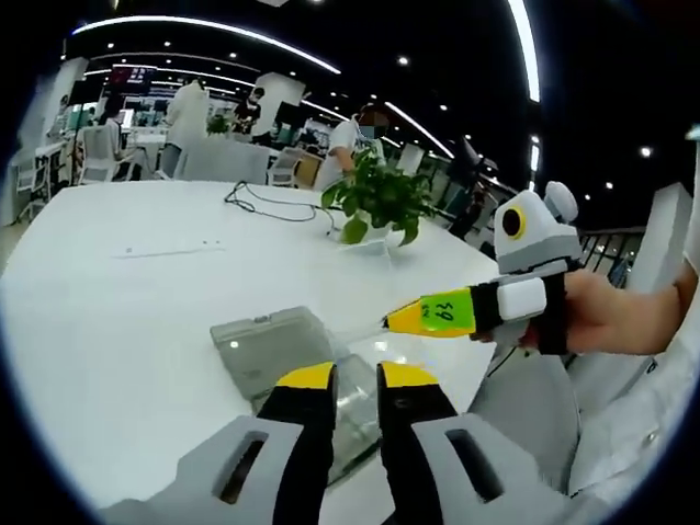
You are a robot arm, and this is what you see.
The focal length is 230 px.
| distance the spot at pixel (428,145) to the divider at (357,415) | 553.7 centimetres |
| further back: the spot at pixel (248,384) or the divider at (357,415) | The divider at (357,415) |
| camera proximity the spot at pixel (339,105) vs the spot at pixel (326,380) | The spot at pixel (326,380) |
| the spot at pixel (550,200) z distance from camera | 13.2 centimetres |
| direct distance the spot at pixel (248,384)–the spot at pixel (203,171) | 101.6 centimetres |
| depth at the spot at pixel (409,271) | 73.1 centimetres |
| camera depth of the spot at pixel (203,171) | 85.1 centimetres |
